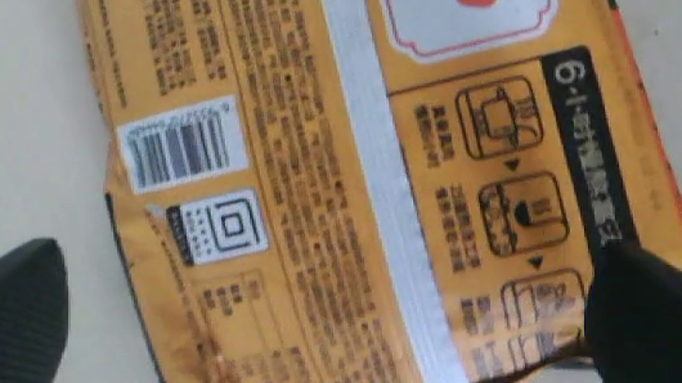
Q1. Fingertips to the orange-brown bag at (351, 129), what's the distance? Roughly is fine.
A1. 3 centimeters

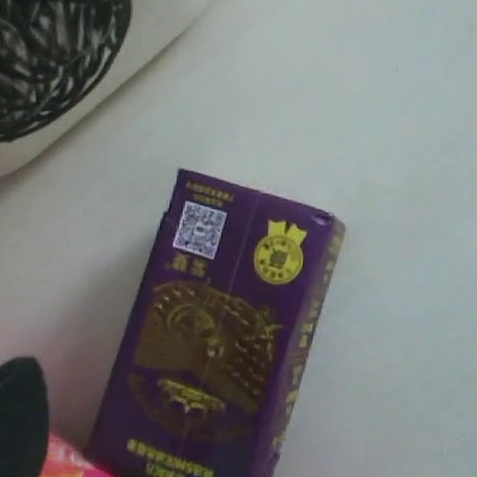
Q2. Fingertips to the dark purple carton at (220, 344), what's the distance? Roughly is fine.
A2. 4 centimeters

